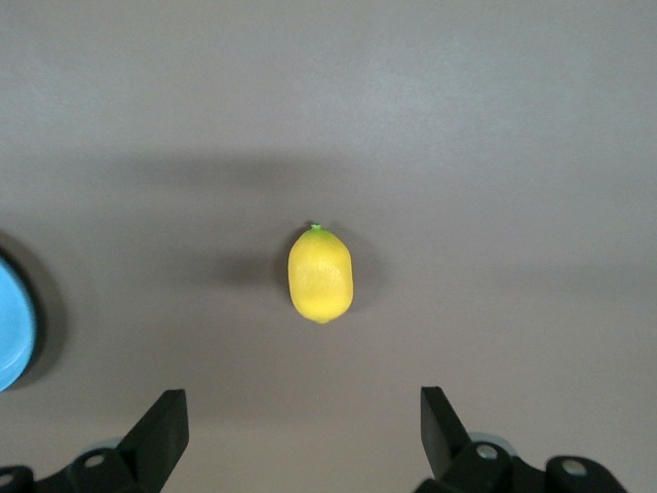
[request] Before I pick it up, is the lemon wider than 40 mm? (yes/no)
[reply] Yes.
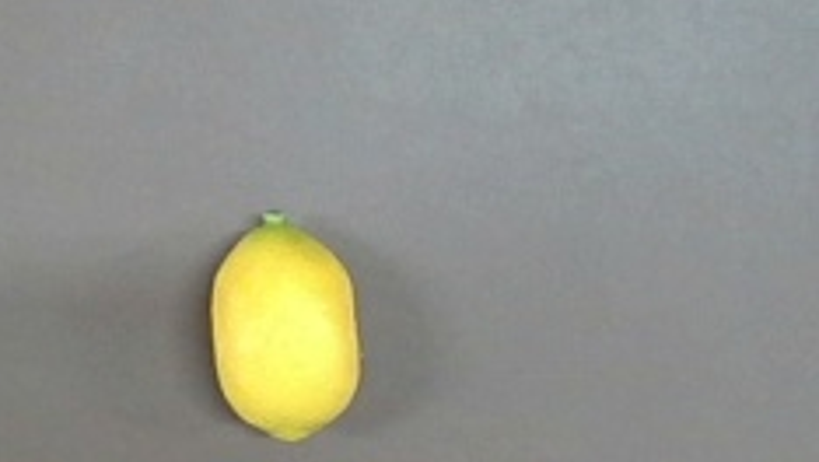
[request] Before I pick it up, is the yellow lemon wider than 20 mm? (yes/no)
[reply] Yes.
